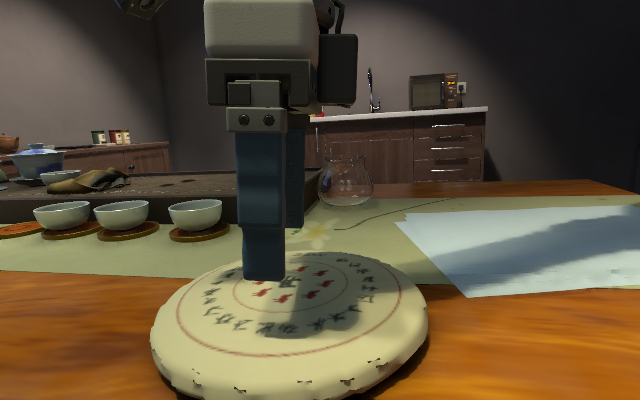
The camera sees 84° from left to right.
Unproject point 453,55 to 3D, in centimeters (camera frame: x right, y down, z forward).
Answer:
(103.4, -112.0, 274.4)

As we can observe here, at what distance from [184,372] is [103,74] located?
10.038 feet

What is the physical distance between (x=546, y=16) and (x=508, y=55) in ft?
1.128

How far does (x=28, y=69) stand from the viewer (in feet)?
6.828

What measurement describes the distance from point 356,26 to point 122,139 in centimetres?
198.7

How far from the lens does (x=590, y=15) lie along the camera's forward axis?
8.254 ft

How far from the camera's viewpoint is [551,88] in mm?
2659

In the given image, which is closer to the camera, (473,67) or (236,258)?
(236,258)

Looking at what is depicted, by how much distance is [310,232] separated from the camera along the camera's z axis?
44.0 centimetres

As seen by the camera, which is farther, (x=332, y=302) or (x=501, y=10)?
(x=501, y=10)

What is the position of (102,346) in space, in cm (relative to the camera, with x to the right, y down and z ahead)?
(-13.8, 9.3, 22.5)

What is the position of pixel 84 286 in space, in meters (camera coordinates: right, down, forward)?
(-0.212, 0.078, 0.319)

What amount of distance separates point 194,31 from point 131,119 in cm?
95.8

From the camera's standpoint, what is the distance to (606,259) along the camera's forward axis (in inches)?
12.08

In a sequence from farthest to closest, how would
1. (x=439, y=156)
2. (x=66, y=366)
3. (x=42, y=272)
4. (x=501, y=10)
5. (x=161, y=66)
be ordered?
(x=161, y=66), (x=501, y=10), (x=439, y=156), (x=42, y=272), (x=66, y=366)

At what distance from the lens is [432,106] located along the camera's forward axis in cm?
249.9

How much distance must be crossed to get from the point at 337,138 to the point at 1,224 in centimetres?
205.8

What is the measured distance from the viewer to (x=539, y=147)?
2.759m

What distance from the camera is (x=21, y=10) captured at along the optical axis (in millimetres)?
2046

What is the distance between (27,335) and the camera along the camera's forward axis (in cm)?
24.3

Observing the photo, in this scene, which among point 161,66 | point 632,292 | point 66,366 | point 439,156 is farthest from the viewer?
point 161,66

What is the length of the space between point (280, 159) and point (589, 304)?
23.5 centimetres

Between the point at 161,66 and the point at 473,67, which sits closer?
the point at 473,67
